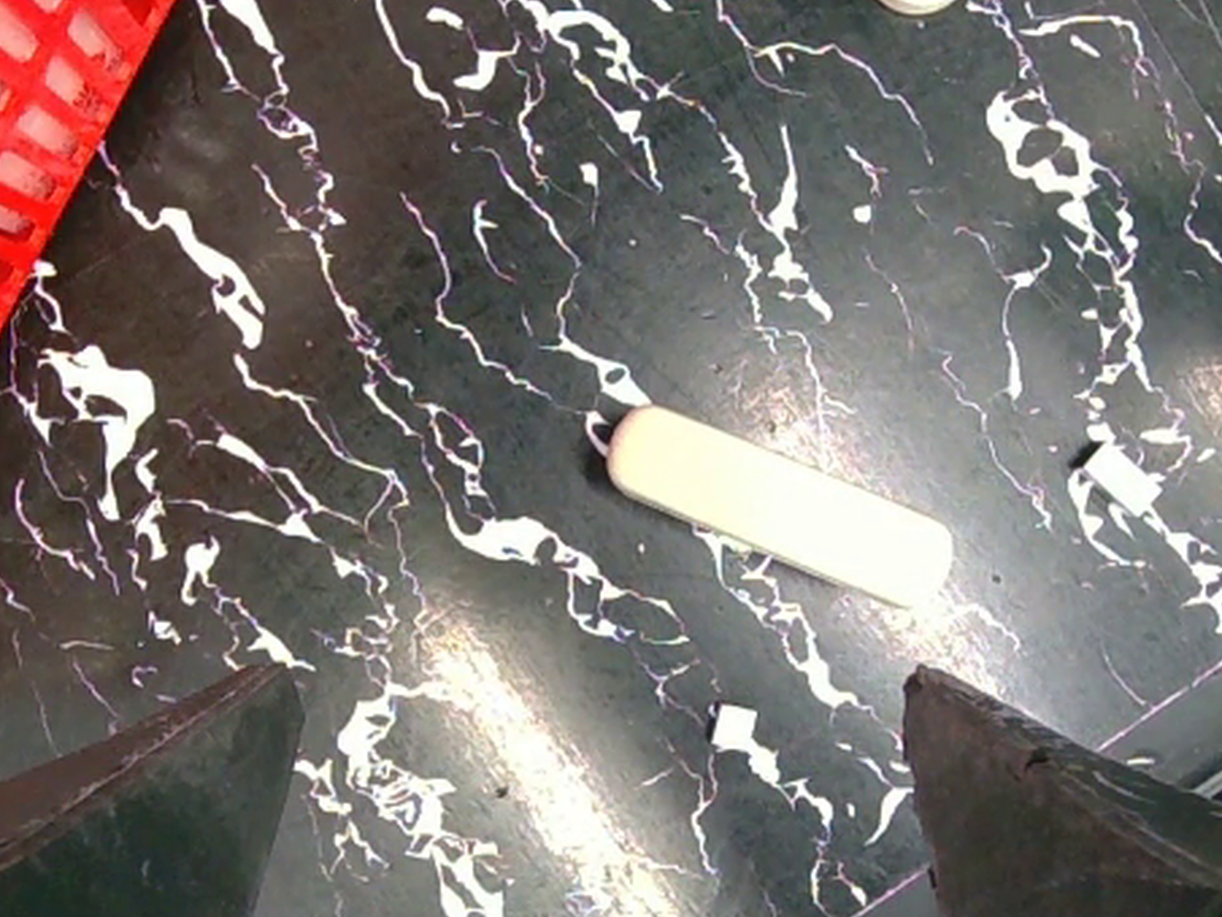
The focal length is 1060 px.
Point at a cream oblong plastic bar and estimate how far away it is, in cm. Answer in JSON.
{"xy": [677, 463], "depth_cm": 31.0}
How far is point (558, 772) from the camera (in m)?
0.36
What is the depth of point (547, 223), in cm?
34.4
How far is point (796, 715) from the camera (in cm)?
35.7
